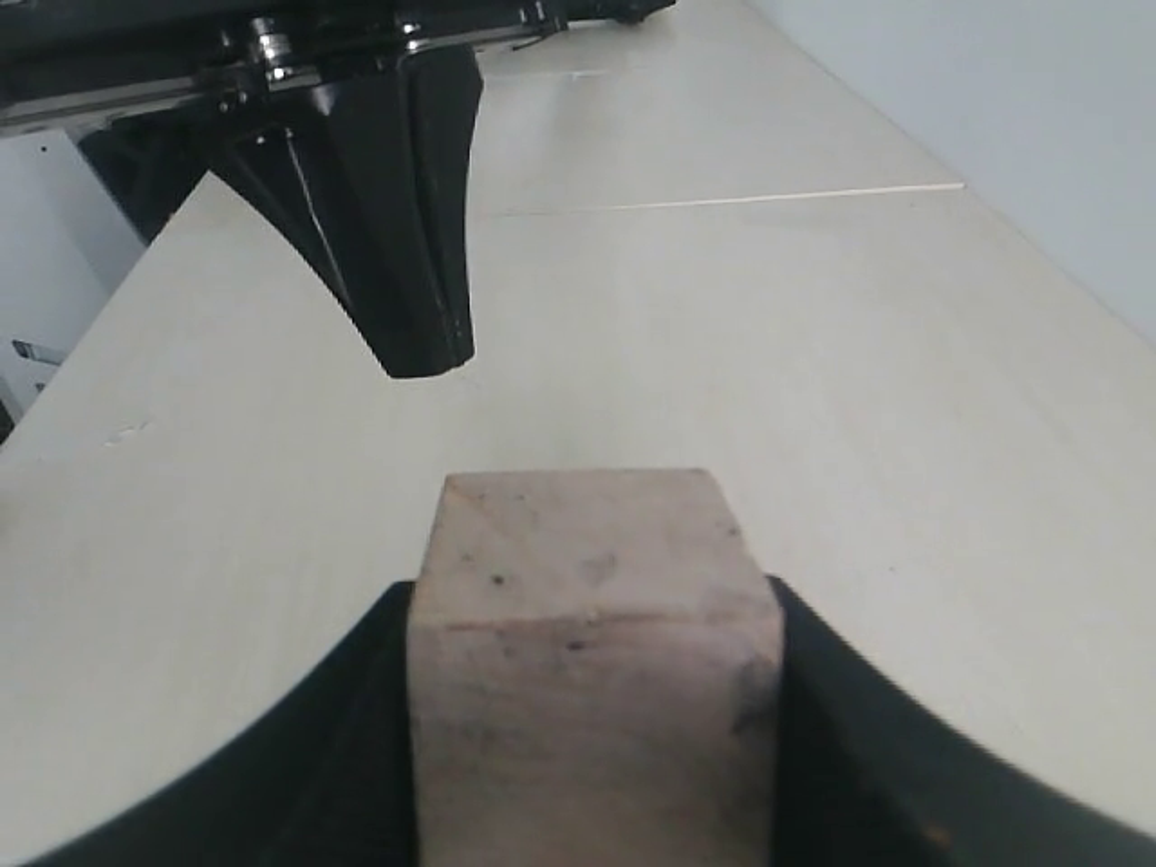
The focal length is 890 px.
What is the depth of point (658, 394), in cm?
53.7
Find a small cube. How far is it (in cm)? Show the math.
Location: (595, 678)
Opposite edges: (407, 668), (781, 668)
Size in the image = 781 − 407 = 374 px
Physical size ≈ 3.8 cm
Distance = focal length × physical size ÷ size in the image = 890 × 3.8 ÷ 374 = 9.0 cm
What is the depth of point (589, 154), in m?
0.887
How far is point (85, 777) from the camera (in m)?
0.343
